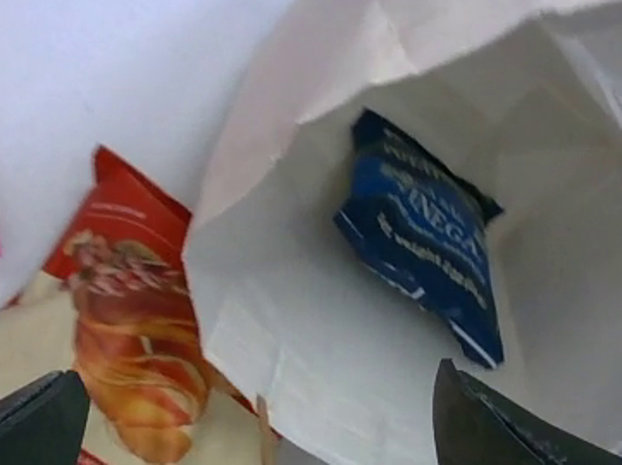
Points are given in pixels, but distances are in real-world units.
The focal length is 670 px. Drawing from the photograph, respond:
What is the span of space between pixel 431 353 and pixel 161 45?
28.7cm

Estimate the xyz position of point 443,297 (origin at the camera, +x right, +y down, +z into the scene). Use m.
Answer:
(0.080, 0.039, 0.407)

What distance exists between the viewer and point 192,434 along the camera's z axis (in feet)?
1.077

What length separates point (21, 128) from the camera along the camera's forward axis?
408 millimetres

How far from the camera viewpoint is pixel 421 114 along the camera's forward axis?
1.467 ft

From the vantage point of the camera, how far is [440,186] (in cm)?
45.7

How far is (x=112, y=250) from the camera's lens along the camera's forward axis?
34.3cm

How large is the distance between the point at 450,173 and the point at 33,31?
0.290m

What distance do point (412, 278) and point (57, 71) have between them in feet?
0.855

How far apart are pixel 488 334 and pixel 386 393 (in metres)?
0.078

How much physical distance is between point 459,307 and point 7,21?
33.5 cm

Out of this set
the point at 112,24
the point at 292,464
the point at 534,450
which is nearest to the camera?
the point at 534,450

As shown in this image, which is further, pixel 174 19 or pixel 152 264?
pixel 174 19

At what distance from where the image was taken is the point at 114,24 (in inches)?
18.78

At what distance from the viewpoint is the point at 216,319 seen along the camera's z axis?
31.4 cm

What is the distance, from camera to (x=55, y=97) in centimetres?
42.9

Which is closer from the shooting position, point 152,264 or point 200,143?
point 152,264

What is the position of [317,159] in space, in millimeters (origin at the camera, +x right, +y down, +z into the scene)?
(4, -47, 449)

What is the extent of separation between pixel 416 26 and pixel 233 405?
0.684 ft

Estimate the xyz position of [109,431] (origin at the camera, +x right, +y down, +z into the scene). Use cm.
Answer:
(-9.5, 9.3, 30.4)

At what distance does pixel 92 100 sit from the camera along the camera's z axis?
1.448ft

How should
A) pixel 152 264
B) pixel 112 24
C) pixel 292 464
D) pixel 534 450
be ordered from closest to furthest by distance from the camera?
pixel 534 450 → pixel 152 264 → pixel 292 464 → pixel 112 24

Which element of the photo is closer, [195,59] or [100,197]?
[100,197]
